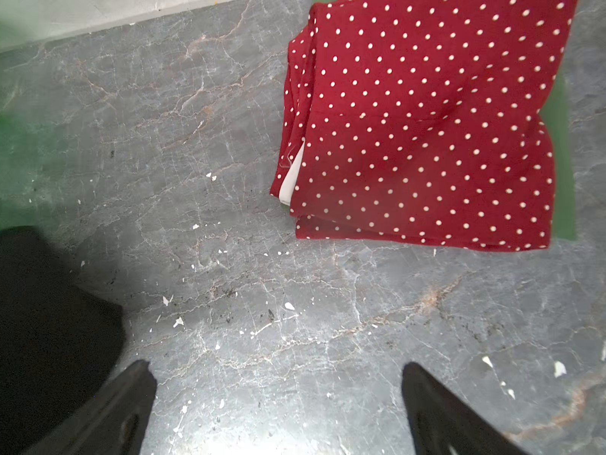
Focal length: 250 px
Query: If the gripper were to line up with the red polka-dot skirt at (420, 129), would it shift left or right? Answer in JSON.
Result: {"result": "right"}
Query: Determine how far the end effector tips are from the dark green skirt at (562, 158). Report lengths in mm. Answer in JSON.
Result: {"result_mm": 287}
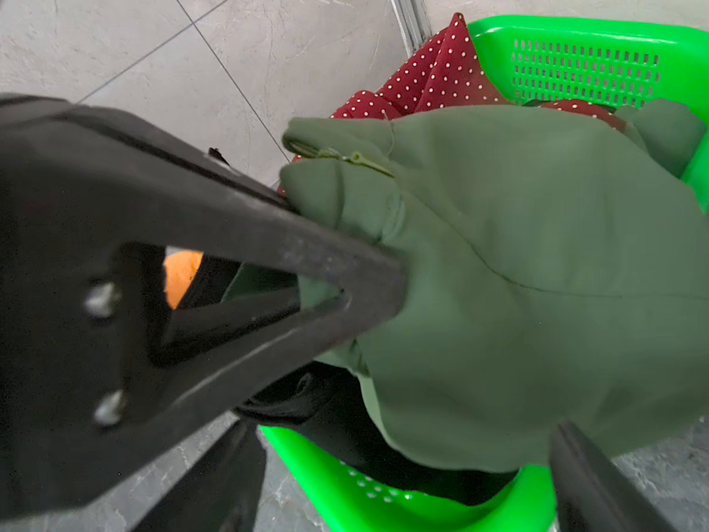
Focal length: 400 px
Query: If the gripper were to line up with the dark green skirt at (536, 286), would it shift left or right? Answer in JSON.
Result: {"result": "right"}
